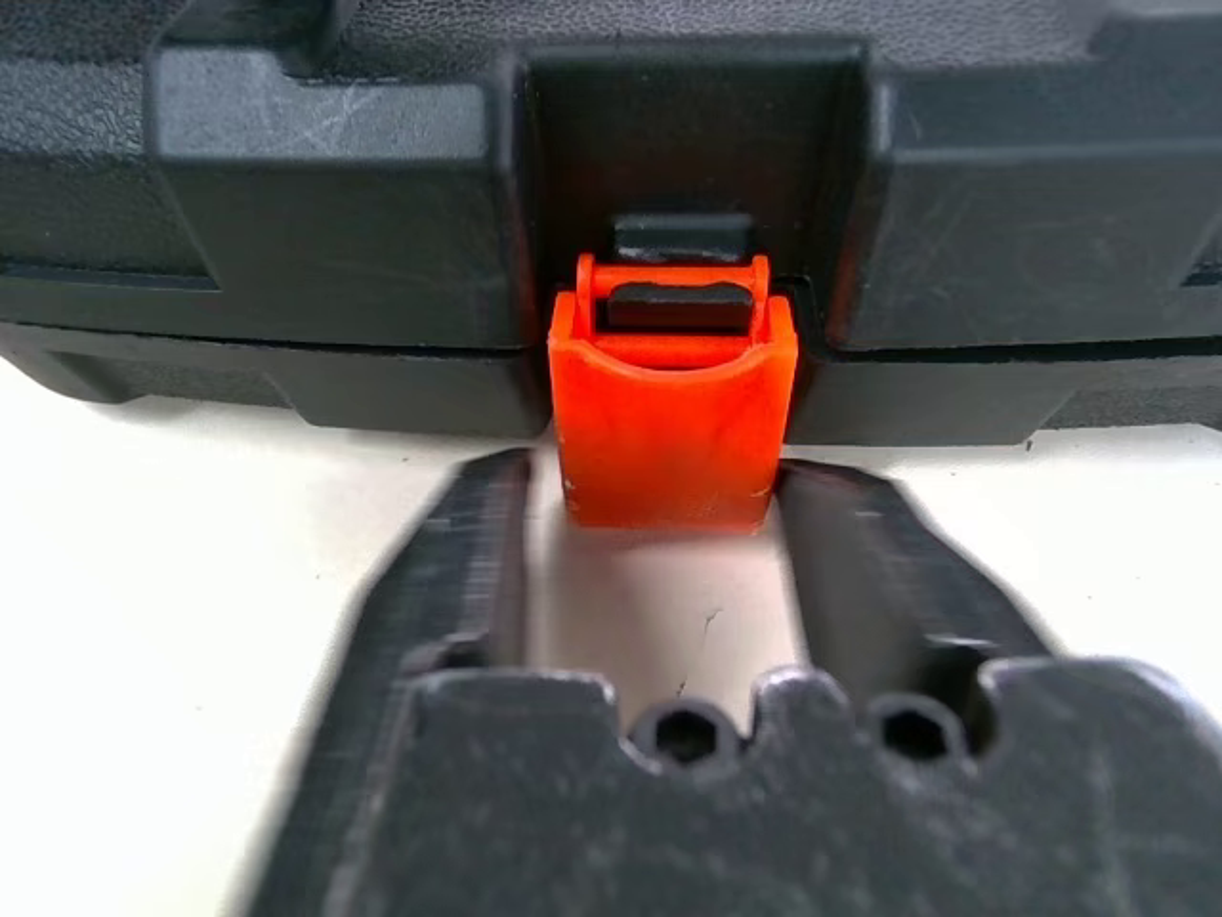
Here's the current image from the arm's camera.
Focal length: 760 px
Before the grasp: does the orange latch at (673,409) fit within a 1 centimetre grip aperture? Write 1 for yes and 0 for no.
0

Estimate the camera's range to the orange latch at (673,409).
~3.3 inches

